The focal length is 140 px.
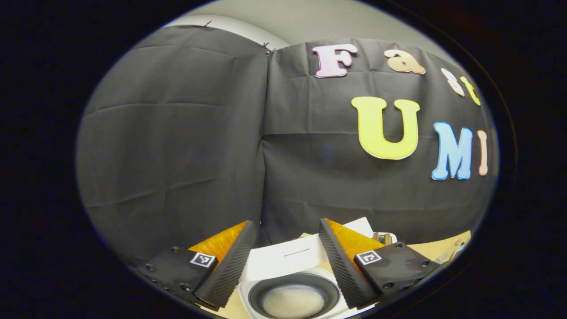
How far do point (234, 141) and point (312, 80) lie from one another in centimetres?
61.3

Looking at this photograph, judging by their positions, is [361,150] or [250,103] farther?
[250,103]

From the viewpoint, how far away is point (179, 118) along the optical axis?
0.461 m

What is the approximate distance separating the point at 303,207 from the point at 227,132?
2.062 feet

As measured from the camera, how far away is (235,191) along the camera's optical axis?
2.429 ft

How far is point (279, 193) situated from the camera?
855 mm

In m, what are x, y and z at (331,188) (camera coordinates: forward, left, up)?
(0.685, -0.242, -0.150)

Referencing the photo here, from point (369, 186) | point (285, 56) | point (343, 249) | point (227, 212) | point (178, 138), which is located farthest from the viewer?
point (285, 56)

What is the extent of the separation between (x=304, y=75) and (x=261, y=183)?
83.6cm

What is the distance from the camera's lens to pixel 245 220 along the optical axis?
79.4 centimetres

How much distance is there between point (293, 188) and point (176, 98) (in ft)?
2.644

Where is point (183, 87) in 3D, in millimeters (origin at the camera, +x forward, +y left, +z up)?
(434, 460, 388)

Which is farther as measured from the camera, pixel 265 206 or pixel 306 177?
pixel 265 206

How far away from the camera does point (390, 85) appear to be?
46.3cm

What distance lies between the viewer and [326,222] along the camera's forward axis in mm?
141

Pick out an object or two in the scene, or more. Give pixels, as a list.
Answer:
- cooker (283,257)

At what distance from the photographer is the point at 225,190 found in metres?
0.690

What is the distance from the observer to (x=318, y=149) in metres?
0.716
